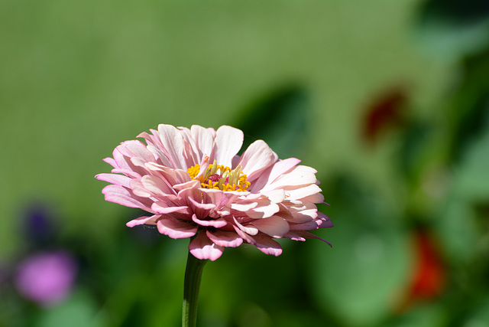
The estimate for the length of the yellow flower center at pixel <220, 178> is 0.022 meters.
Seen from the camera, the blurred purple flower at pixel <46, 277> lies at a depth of 0.768 meters.
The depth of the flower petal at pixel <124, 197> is 0.263 meters.
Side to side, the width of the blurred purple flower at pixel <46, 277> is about 0.047 meters.
